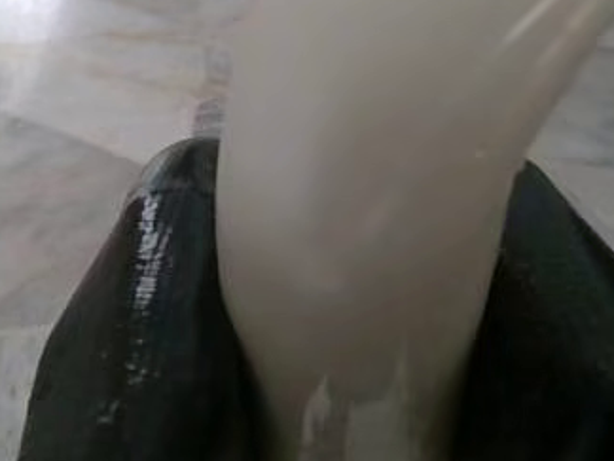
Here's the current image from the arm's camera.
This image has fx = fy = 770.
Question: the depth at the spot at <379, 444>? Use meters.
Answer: It's 0.070 meters away.

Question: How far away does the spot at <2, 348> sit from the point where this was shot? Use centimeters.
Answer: It's 83.6 centimeters away.

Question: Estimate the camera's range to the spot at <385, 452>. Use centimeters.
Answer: Looks like 7.1 centimeters.

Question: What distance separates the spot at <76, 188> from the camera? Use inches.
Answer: Maybe 38.4 inches.

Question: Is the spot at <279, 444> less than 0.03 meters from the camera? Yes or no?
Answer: No.

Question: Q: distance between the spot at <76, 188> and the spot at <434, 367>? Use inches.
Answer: Approximately 37.9 inches.

